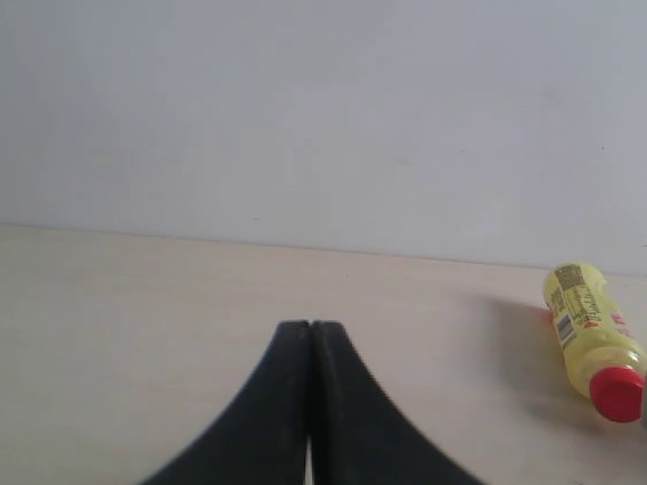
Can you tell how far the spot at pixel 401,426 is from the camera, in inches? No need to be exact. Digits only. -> 3
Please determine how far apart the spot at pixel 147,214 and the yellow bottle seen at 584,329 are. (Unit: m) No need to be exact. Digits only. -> 0.49
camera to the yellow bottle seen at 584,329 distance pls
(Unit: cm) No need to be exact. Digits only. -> 50
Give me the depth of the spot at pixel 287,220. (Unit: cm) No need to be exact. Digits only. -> 69
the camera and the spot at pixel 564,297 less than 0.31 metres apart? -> No
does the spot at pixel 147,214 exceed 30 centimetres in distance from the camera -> Yes
